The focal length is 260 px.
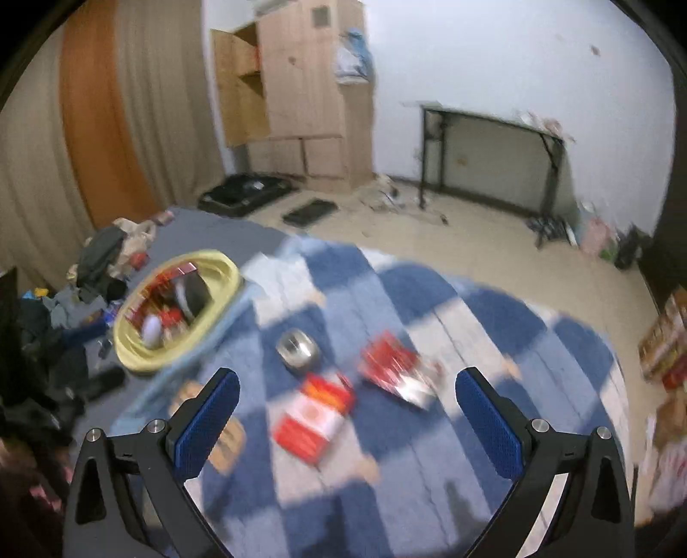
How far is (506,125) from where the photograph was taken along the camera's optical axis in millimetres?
1105

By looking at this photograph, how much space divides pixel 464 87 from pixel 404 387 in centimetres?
196.2

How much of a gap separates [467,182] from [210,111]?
2.270 m

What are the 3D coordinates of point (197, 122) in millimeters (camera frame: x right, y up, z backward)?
(-1302, 1459, -1722)

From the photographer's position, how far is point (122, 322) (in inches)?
14.94

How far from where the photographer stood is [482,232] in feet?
4.797

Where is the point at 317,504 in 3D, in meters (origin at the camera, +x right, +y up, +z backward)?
(-0.031, -0.223, -0.213)

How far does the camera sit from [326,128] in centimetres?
166.7

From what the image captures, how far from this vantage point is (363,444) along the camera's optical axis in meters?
0.263

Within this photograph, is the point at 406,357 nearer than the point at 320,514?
No

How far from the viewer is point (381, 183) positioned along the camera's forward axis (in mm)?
2016

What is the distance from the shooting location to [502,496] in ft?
0.592

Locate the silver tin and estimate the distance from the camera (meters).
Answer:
(297, 347), 0.344 meters

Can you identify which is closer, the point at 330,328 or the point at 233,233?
the point at 330,328

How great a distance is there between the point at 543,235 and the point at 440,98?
1.169 metres

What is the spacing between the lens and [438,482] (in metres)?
0.214

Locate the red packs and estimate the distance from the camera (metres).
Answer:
(316, 419), 0.273 metres

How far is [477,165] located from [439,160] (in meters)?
0.293

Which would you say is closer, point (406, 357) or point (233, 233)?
point (406, 357)
